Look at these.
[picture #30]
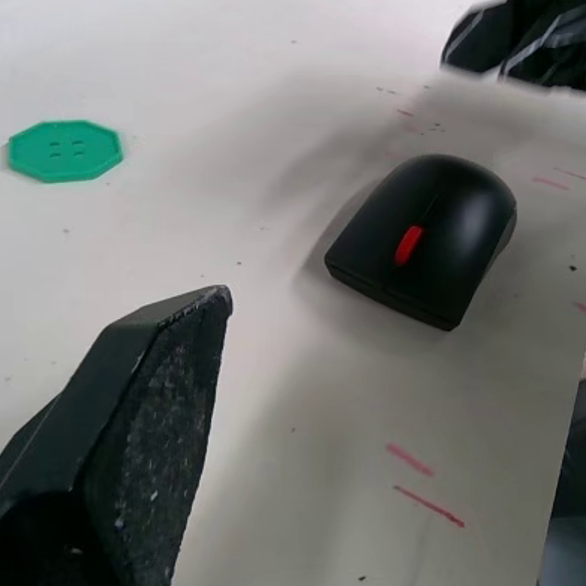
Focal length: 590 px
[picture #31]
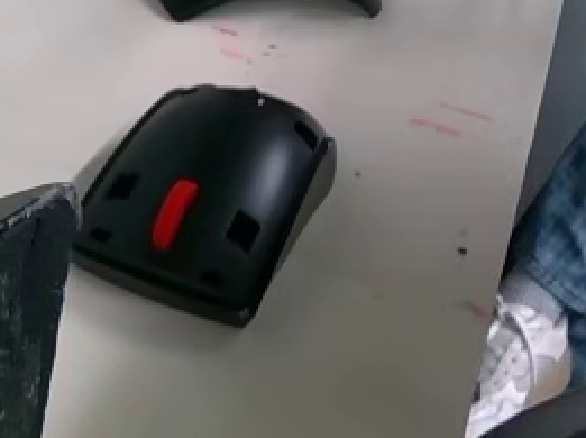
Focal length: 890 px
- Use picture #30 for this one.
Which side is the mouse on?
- Right.
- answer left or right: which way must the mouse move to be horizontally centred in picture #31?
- Right.
